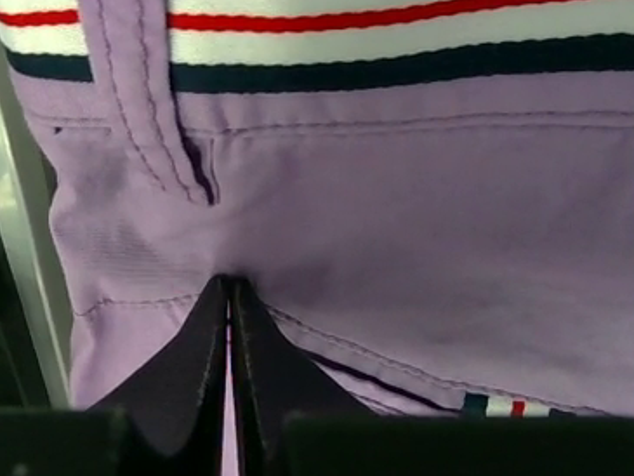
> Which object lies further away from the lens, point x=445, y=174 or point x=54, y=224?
Point x=54, y=224, by depth.
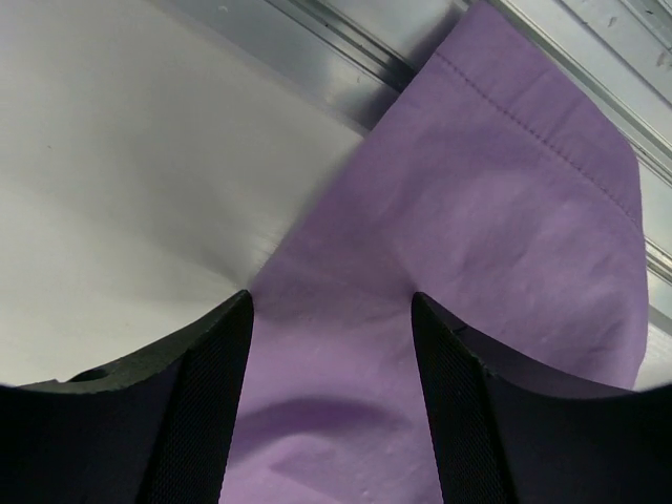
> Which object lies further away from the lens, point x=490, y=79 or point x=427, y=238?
Point x=427, y=238, by depth.
